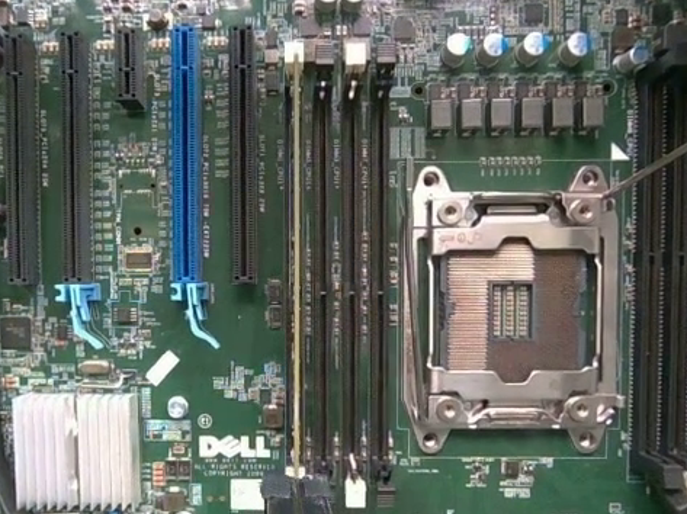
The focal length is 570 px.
How wide does the heatsink near (76, 442) measure? Tell me briefly. Answer: Approximately 46 mm.
How far off is the heatsink near (76, 442) from the processor socket near (511, 272)? Tell me briefly. Answer: Estimated: 170 mm.
I'd like the distance from the camera to the heatsink near (76, 442). Tell me briefly. Answer: About 210 mm.
